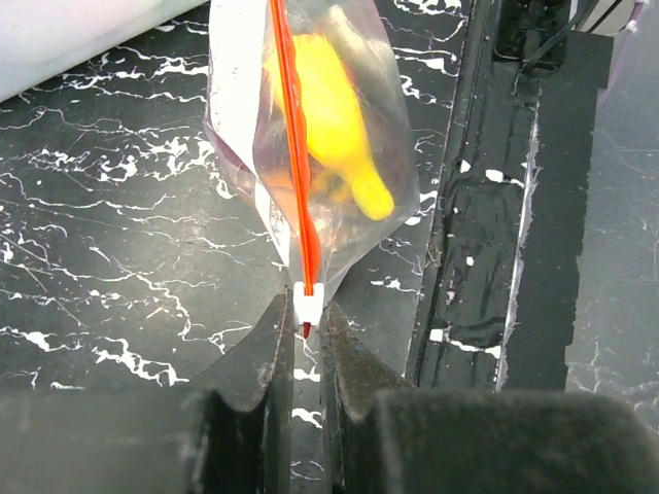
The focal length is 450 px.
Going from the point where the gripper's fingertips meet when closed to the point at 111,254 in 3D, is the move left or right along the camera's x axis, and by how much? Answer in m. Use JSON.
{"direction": "left", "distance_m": 0.209}

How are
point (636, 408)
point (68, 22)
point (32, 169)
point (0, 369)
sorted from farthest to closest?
point (32, 169), point (68, 22), point (0, 369), point (636, 408)

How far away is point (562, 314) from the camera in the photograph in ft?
1.284

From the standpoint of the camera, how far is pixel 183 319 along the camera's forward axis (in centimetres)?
41.1

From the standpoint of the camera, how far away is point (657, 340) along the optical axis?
1.257 ft

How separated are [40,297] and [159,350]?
0.137 meters

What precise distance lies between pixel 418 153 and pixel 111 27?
35.4 centimetres

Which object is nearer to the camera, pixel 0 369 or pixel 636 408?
pixel 636 408

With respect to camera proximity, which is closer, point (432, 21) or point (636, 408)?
point (636, 408)

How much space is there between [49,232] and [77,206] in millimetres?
38

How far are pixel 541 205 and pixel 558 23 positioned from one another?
0.203 metres

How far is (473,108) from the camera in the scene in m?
0.456

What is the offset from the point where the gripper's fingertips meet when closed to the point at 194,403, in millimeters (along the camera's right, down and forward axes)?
(-5, -6, -109)

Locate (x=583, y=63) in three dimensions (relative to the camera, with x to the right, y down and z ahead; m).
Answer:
(0.258, -0.187, 0.460)

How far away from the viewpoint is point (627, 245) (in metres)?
0.406

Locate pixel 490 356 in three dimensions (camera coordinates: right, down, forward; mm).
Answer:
(139, 95, 389)

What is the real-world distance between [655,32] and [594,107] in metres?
0.113

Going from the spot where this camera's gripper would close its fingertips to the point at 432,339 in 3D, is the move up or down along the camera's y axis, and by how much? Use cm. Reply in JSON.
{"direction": "down", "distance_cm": 6.1}

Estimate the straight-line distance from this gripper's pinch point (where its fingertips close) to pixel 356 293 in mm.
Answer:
261

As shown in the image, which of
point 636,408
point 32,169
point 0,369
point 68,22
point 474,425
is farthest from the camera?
point 32,169

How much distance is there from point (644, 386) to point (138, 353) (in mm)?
440

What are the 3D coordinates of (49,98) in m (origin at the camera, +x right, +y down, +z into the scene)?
(-0.319, -0.170, 0.492)

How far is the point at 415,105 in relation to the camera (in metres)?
0.460

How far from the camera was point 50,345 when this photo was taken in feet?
1.349

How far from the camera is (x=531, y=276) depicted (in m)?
0.402

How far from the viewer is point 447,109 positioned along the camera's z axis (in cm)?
45.6

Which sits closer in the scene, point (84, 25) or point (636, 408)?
point (636, 408)
